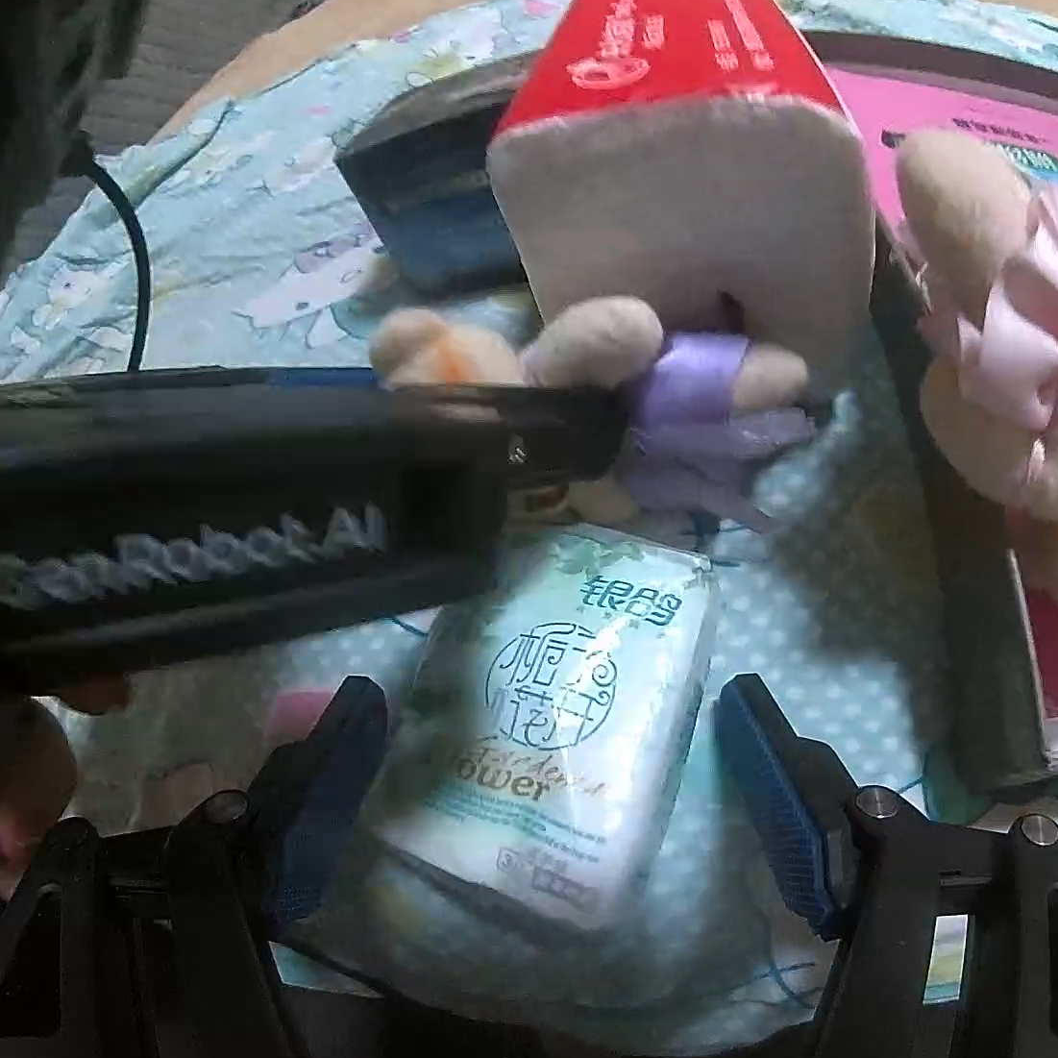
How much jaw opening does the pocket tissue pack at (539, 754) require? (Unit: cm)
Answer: Best guess: 5.5 cm.
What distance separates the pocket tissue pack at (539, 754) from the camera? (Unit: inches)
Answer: 3.9 in.
